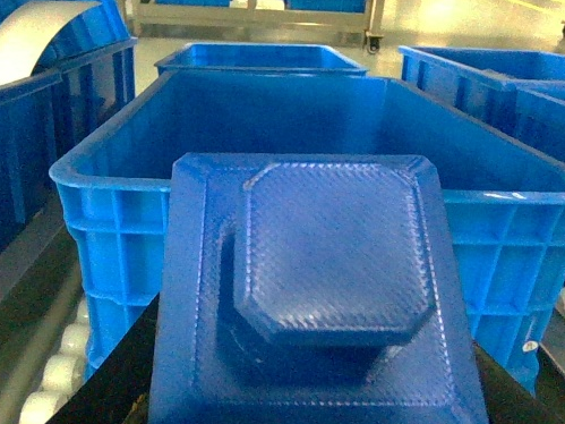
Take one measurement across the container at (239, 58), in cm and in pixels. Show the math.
Actual size ≈ 32.5 cm
Opposite edges: (164, 58), (350, 59)
Size in the image = √((350 − 164)² + (59 − 58)²) = 186 px
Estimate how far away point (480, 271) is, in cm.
26.7
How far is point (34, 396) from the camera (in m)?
0.316
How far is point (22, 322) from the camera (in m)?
0.395
